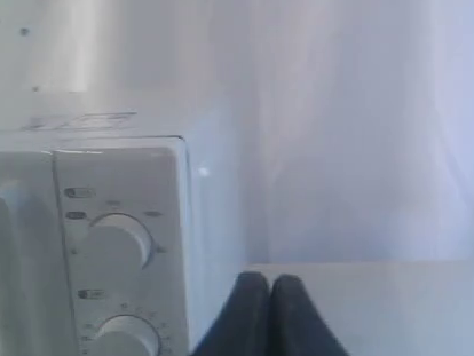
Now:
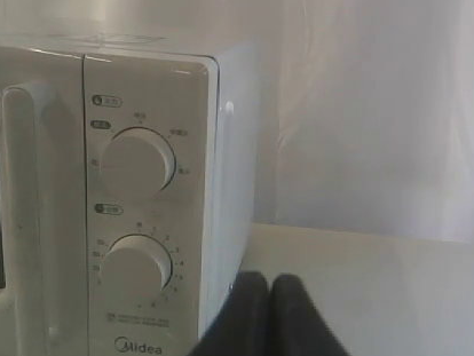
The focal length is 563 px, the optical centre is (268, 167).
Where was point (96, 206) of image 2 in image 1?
[80, 293]
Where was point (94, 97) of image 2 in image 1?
[67, 191]
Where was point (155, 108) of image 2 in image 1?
[126, 194]
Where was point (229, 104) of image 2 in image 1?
[203, 170]
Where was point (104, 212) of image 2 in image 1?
[88, 297]
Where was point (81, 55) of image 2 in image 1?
[53, 151]
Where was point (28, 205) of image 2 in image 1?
[13, 300]
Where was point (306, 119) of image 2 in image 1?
[287, 158]
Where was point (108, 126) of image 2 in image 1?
[83, 216]
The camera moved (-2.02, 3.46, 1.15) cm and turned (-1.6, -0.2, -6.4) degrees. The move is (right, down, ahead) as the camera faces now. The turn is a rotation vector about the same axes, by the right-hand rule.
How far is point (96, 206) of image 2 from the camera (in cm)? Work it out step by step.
Match in image 1: (80, 293)
Lens distortion: small
Corrected for the turn = (80, 293) rotated by (1.6, 0.2, 6.4) degrees = (71, 255)
Parallax in y = 255 - 206 = 49 px
Pixels from centre = 255 - 167 = 88 px
Depth = (focal length * move down - pixels from centre * move ahead) / parallax = (563 * 3.46 - 88 * 1.15) / 49 = (1947.98 - 101.2) / 49 = 1846.78 / 49 = 37.7 cm
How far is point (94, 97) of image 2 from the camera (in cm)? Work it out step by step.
Match in image 1: (67, 191)
Lens distortion: small
Corrected for the turn = (67, 191) rotated by (1.6, 0.2, 6.4) degrees = (69, 153)
Parallax in y = 153 - 97 = 56 px
Pixels from centre = 153 - 167 = -14 px
Depth = (focal length * move down - pixels from centre * move ahead) / parallax = (563 * 3.46 - (-14) * 1.15) / 56 = (1947.98 - (-16.1)) / 56 = 1964.08 / 56 = 35.1 cm
